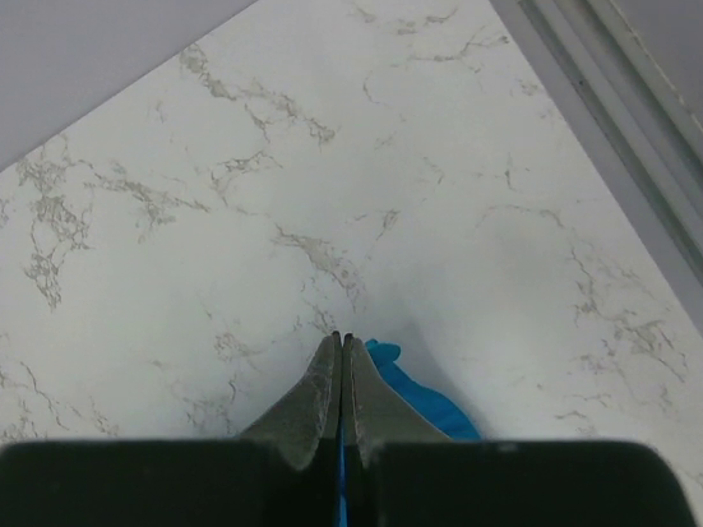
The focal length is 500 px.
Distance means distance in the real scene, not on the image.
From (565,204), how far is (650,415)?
0.115 metres

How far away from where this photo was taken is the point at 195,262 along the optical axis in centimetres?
33.8

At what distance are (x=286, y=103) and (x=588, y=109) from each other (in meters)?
0.191

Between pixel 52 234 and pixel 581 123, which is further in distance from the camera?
pixel 52 234

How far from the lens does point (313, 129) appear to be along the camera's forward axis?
13.05 inches

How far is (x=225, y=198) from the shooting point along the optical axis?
13.46 inches

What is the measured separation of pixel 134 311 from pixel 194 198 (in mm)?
90

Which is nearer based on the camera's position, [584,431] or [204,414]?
[584,431]

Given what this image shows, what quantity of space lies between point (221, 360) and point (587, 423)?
0.704 ft

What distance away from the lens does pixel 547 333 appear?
10.30 inches

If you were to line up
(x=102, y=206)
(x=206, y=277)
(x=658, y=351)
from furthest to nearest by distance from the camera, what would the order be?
(x=102, y=206) → (x=206, y=277) → (x=658, y=351)

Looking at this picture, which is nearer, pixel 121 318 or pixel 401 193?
pixel 401 193

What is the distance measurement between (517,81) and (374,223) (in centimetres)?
11.9

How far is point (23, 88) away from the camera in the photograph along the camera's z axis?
0.359 meters

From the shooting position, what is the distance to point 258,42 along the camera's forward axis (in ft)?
1.185

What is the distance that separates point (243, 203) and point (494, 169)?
0.163 m

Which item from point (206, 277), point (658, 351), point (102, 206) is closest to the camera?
point (658, 351)

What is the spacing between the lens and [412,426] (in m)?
0.083

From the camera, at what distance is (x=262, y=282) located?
12.58 inches

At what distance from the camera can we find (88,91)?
1.253 feet

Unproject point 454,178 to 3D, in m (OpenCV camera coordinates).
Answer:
(0.061, -0.050, 0.295)

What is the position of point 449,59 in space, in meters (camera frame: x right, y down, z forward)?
(0.061, -0.126, 0.313)

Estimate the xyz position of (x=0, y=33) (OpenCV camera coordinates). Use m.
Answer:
(-0.222, -0.145, 0.317)
